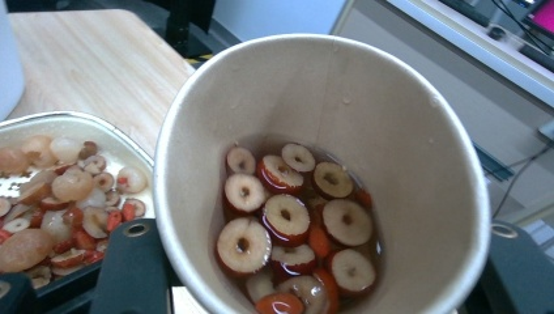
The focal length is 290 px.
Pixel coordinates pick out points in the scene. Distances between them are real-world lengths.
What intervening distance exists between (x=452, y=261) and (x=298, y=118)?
0.074 m

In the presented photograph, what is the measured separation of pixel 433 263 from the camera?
69 mm

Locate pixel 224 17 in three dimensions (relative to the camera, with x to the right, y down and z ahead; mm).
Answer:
(-324, -863, 1756)

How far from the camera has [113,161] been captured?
0.758 feet

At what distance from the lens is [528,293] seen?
50mm

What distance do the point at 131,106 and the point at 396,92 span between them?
0.419 metres

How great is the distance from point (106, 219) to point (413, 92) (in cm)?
19.9

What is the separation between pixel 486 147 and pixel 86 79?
54.59 inches

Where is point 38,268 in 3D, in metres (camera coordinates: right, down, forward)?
(-0.139, 0.065, 0.165)

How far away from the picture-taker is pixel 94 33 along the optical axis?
0.498 meters

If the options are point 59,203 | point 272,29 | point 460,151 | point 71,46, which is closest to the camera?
point 460,151

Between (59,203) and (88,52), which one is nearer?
(59,203)

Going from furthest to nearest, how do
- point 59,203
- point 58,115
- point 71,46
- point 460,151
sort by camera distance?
point 71,46
point 58,115
point 59,203
point 460,151

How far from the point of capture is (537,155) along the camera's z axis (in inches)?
42.53

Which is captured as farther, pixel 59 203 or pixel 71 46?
pixel 71 46

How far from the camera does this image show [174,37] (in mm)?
1562

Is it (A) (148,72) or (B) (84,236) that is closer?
(B) (84,236)

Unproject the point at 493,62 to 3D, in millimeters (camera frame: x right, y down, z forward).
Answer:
(783, -341, 1016)

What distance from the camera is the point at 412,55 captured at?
121.0 cm

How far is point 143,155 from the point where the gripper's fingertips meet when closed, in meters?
0.156

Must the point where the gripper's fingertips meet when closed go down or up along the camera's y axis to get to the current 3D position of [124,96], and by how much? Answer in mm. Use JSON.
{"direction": "up", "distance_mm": 98}

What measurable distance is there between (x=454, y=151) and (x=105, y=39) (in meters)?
0.585

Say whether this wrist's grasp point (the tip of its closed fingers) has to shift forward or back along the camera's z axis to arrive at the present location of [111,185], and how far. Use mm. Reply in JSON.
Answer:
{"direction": "forward", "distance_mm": 98}

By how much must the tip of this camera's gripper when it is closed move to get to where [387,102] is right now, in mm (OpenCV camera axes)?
(26, -24, -22)

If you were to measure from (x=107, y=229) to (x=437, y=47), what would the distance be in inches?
51.72

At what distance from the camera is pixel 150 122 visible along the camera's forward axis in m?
0.411

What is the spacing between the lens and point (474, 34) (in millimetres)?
1064
